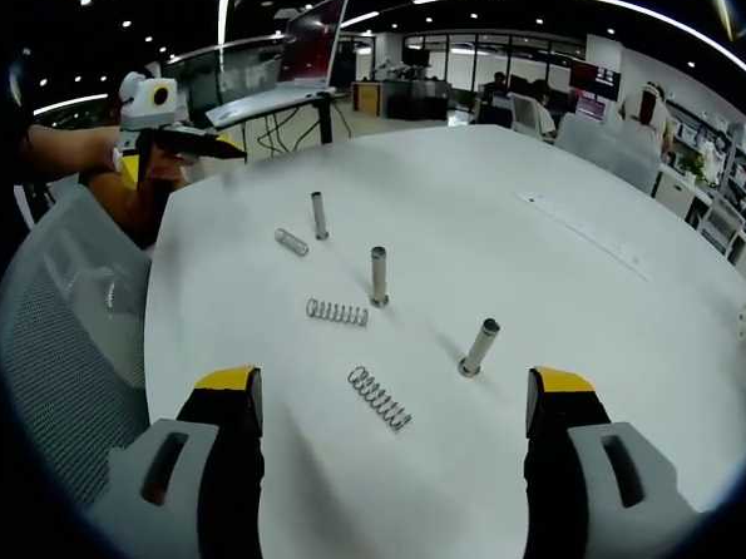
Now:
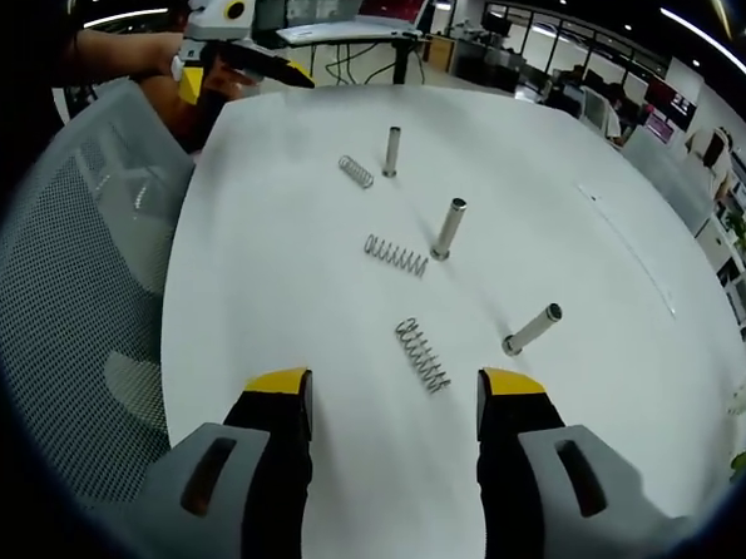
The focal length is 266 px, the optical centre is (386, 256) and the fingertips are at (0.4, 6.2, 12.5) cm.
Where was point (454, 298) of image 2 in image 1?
[400, 339]
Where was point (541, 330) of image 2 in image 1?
[486, 346]
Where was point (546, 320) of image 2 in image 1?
[485, 337]
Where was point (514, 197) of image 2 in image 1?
[447, 226]
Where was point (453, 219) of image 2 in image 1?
[378, 267]
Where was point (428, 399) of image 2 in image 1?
[394, 436]
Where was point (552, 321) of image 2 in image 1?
[491, 336]
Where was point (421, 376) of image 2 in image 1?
[382, 417]
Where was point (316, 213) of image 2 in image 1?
[261, 289]
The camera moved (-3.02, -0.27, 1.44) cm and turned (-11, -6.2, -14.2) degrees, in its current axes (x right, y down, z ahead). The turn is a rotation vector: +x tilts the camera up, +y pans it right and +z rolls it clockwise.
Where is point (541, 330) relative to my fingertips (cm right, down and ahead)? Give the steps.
Same point in image 1: (486, 346)
Lens distortion: too large to triangulate
Estimated depth ≈ 14.3 cm
Right of the camera ≈ 9.7 cm
Down from the camera ≈ 4.7 cm
From the fingertips = (right, down, depth) − fingertips = (9.7, 4.7, 14.3) − (0.4, 6.2, 12.5) = (9.3, -1.5, 1.8) cm
Would the fingertips close on that exact spot? no
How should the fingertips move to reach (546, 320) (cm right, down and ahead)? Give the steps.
Same point in image 1: (485, 337)
Lens distortion: too large to triangulate
Estimated depth ≈ 13.6 cm
Right of the camera ≈ 9.6 cm
Down from the camera ≈ 3.8 cm
From the fingertips = (right, down, depth) − fingertips = (9.6, 3.8, 13.6) − (0.4, 6.2, 12.5) = (9.2, -2.4, 1.1) cm
Would the fingertips close on that exact spot? no
